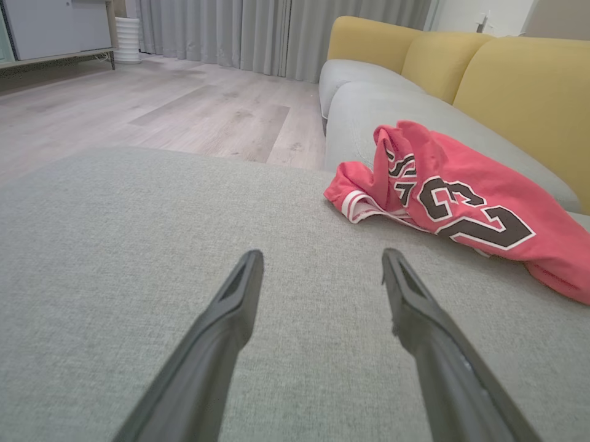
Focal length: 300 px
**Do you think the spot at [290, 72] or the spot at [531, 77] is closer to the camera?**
spot at [531, 77]

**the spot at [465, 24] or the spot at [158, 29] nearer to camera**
spot at [465, 24]

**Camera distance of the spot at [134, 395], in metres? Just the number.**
0.16

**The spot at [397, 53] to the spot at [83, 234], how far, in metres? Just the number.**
2.84

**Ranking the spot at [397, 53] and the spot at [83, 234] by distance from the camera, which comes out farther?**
spot at [397, 53]

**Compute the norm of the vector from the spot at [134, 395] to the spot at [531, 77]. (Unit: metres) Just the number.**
1.30

